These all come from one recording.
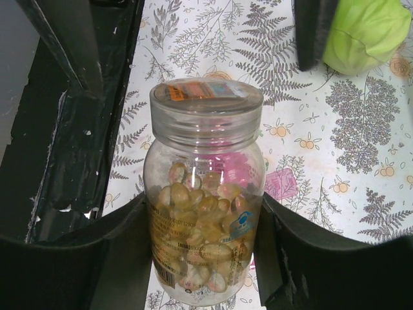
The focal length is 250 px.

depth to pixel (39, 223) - 282mm
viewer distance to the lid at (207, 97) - 96mm
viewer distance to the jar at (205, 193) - 96mm
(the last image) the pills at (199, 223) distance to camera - 95mm
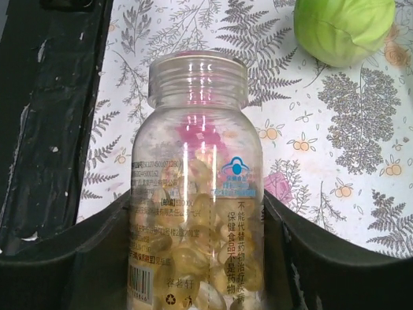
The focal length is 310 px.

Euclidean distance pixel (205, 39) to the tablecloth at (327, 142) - 186mm
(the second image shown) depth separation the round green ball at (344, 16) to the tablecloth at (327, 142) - 49mm
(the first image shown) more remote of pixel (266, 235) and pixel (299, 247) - Pixel (266, 235)
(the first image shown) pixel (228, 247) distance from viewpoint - 99mm
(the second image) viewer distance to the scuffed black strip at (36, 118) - 342mm
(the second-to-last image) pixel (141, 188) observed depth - 290mm
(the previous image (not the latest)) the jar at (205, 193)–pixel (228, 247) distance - 23mm
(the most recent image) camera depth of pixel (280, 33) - 375mm
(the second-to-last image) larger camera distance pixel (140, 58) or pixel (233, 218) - Pixel (140, 58)
